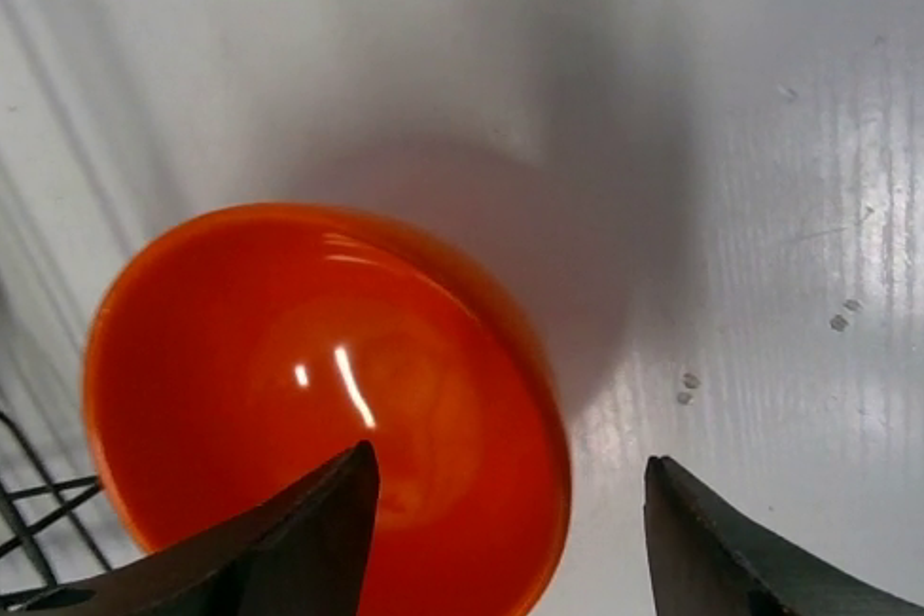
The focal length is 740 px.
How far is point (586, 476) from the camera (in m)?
0.211
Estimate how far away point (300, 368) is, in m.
0.190
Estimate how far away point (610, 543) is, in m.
0.218
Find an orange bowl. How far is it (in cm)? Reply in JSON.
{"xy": [279, 334], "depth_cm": 18.3}
